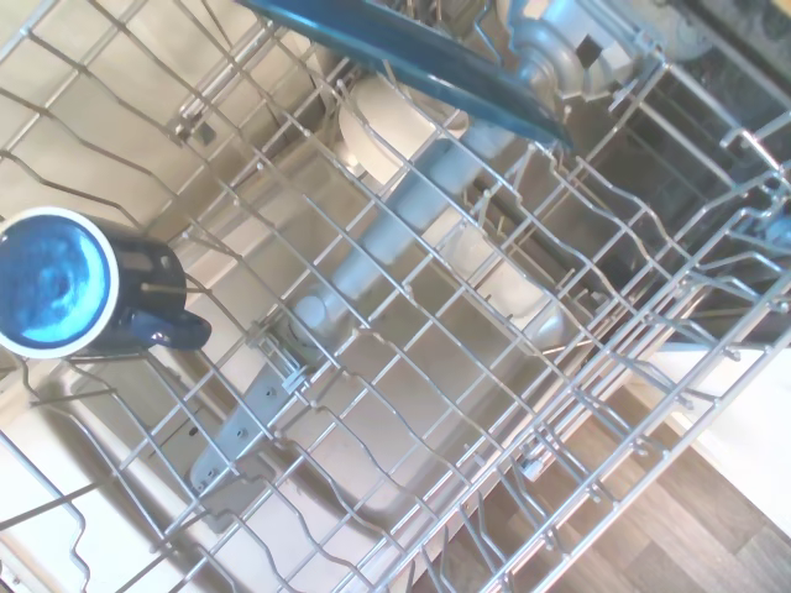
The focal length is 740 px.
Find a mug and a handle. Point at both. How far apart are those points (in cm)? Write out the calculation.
Mug: at (92, 287), depth ≈ 41.5 cm
Handle: at (182, 330), depth ≈ 44.1 cm
Gap in the image plane ≈ 4.9 cm
Depth gap = 44.1 - 41.5 = 2.6 cm
Total distance = √(gap in the image plane² + depth gap²) = √(4.9² + 2.6²) = 5.5 cm
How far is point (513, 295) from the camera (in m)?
0.771
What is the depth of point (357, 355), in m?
0.762
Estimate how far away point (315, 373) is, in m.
0.509
